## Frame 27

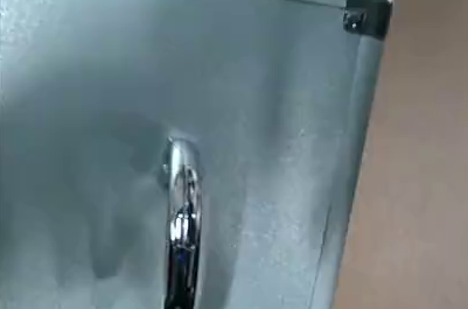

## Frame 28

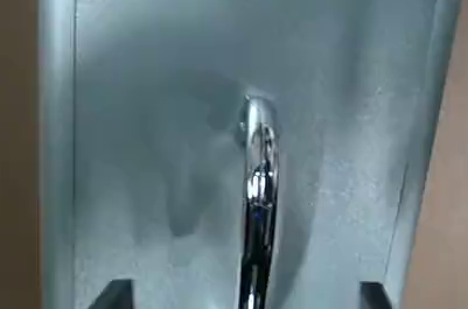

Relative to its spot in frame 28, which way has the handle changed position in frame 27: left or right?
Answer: left
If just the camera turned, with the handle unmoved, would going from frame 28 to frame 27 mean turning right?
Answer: yes
